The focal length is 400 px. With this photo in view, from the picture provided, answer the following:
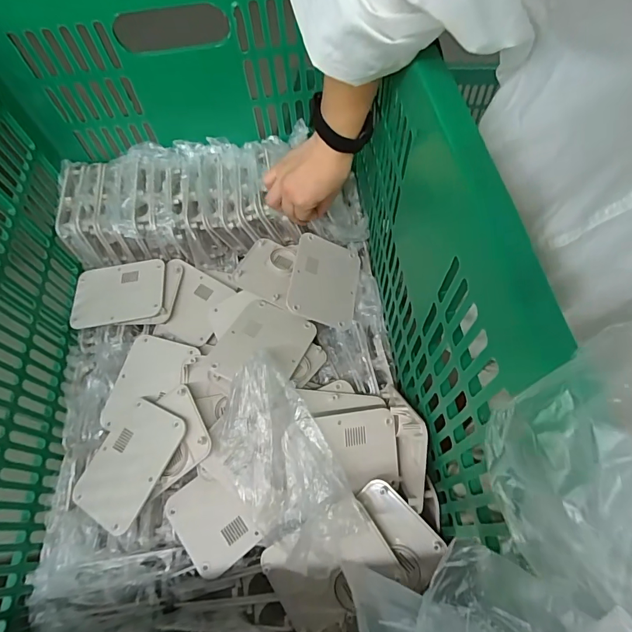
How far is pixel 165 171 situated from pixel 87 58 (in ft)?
0.489

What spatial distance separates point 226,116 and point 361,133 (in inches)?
9.43

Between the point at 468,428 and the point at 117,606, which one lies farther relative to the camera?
the point at 117,606

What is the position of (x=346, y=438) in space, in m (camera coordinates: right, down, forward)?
(0.032, 0.130, 0.421)

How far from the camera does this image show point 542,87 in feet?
0.836

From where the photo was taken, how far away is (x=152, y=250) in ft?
1.940

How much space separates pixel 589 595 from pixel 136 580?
43.5 centimetres

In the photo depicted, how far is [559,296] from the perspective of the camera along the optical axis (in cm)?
23.7

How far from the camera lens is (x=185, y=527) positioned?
42.9cm

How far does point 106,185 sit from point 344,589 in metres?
0.576

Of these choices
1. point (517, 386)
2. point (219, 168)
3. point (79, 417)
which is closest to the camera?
point (517, 386)

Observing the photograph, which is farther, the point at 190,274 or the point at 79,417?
the point at 190,274

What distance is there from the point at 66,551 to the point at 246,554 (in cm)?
19.4

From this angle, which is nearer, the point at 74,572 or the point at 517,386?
the point at 517,386

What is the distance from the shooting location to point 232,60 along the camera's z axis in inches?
19.50

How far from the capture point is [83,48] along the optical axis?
466 millimetres

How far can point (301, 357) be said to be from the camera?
1.600ft

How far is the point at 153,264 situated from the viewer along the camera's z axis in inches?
22.62

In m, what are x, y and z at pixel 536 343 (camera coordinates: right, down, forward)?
(0.111, 0.014, 0.201)

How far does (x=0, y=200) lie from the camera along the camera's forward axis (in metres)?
0.450

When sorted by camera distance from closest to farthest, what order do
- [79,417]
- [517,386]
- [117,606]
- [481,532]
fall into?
1. [517,386]
2. [481,532]
3. [117,606]
4. [79,417]

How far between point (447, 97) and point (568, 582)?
11.31 inches

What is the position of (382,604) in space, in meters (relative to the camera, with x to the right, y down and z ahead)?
(0.030, 0.130, 0.180)
